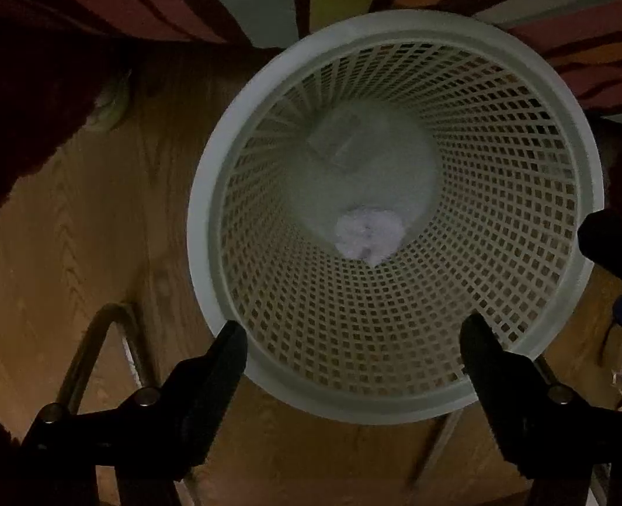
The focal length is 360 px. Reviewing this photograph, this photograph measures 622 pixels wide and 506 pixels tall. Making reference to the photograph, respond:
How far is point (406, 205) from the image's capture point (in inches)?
14.27

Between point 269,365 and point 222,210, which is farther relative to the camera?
point 269,365

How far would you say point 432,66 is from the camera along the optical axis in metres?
0.191

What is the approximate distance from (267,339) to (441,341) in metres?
0.139

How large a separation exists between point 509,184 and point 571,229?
7.4 centimetres

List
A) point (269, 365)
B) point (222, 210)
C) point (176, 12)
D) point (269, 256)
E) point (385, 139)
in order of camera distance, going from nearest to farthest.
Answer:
point (176, 12), point (222, 210), point (269, 365), point (269, 256), point (385, 139)

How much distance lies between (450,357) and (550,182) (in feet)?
0.491

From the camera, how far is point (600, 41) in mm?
100

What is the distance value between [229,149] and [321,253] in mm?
212

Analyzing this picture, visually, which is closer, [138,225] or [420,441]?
[138,225]

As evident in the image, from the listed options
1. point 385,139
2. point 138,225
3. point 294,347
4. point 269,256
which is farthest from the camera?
point 138,225

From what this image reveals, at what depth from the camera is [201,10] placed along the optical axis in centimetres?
13.1

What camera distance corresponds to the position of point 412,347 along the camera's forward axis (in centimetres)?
26.8

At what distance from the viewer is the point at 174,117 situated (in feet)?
1.187

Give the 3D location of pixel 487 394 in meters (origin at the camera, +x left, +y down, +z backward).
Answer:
(-0.048, 0.040, -0.086)

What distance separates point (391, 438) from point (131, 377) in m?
0.442

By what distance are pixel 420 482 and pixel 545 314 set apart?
0.600 m

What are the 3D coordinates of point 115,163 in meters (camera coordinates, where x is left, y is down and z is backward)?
(0.237, -0.103, -0.378)

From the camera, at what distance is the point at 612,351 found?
1.662 ft

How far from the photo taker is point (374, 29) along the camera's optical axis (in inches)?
5.37

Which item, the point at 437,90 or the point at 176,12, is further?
the point at 437,90

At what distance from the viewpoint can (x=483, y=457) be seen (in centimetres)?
61.1

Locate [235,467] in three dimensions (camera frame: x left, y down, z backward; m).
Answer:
(0.152, 0.401, -0.582)
